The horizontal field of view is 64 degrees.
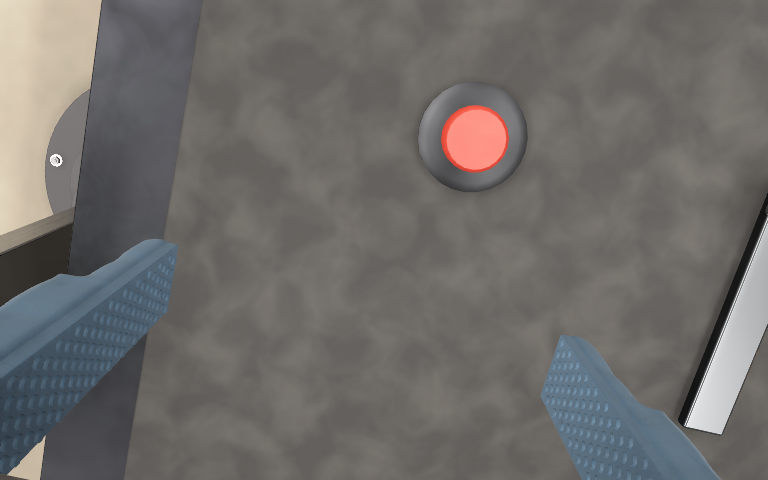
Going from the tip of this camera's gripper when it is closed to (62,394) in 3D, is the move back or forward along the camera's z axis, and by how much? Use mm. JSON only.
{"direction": "back", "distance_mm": 72}

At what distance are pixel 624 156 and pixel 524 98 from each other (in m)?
0.100

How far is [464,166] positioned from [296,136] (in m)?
0.143

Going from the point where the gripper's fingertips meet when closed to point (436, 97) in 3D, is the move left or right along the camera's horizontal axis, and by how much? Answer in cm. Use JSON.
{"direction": "right", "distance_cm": 5.0}

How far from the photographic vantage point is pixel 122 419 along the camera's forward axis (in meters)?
0.586

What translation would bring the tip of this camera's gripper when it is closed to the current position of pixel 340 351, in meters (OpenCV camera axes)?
(-0.034, 0.075, 0.361)

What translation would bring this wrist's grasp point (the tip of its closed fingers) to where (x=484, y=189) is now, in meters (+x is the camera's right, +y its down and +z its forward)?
(0.092, -0.071, 0.320)

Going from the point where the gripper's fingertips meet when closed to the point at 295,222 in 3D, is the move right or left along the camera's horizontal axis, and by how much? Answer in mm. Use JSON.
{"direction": "left", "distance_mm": 71}

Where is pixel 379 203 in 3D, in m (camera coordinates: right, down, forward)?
(-0.004, -0.032, 0.534)

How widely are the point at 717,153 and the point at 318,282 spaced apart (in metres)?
0.361

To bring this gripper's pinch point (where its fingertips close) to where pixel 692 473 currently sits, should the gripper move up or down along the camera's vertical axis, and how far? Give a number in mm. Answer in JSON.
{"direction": "down", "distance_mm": 23}

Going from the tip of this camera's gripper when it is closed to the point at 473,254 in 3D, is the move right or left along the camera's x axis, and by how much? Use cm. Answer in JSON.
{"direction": "right", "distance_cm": 8.6}

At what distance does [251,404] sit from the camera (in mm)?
579

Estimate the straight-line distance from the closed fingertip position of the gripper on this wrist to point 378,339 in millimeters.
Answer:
364

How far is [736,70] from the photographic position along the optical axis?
20.06 inches

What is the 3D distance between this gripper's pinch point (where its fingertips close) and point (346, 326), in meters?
0.359

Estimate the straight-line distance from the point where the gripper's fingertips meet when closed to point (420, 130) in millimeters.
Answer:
332

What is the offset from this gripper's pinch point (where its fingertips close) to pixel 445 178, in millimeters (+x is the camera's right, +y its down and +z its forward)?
(58, -80, 315)

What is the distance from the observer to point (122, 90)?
51.4cm

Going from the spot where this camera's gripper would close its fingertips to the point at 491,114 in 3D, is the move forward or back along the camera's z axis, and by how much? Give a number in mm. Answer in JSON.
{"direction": "forward", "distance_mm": 286}
